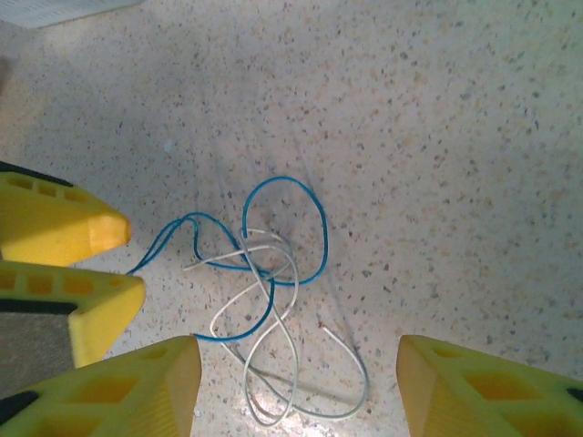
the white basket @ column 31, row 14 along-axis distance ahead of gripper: 32.5cm.
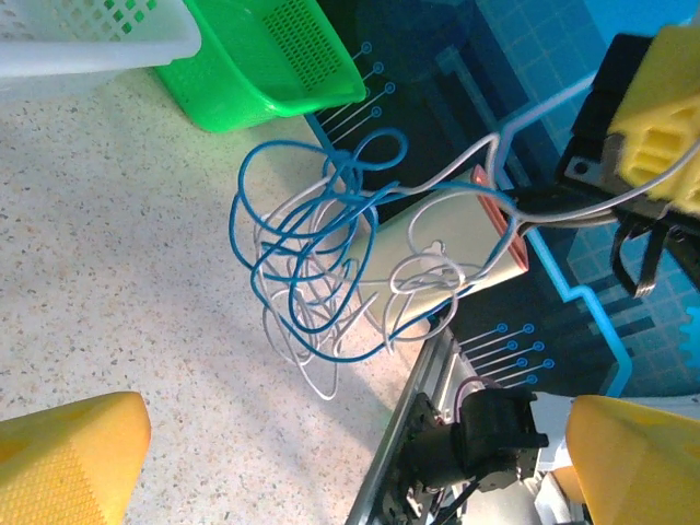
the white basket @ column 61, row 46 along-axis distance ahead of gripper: 17.7cm.
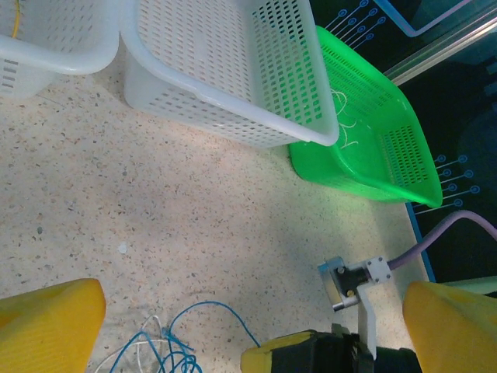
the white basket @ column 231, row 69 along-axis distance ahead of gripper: 40.0cm.
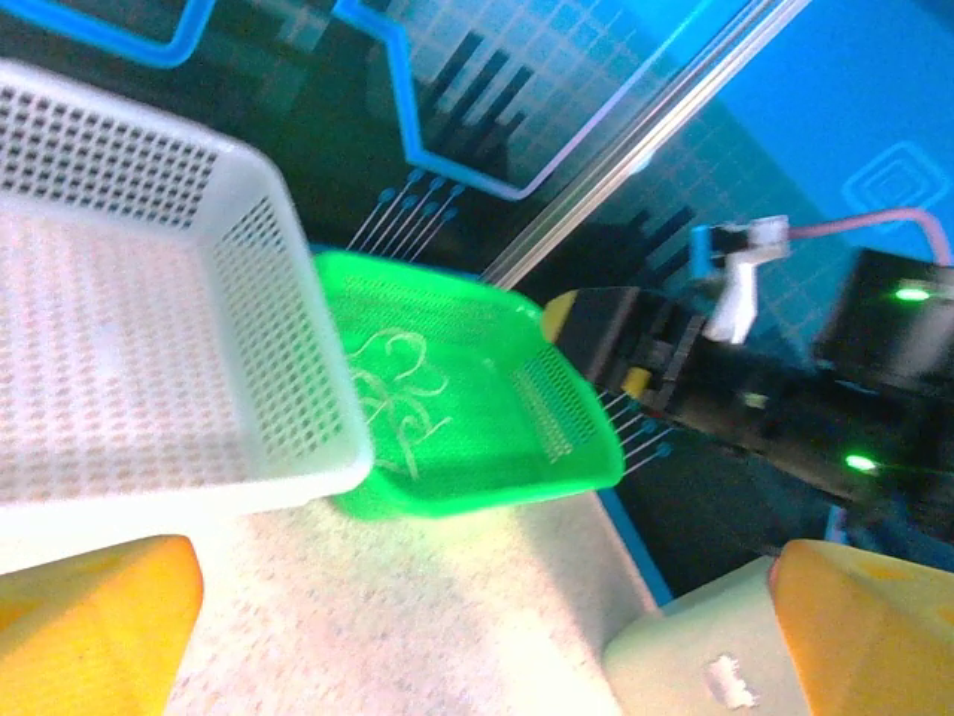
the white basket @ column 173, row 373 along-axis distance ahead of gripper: 33.3cm.
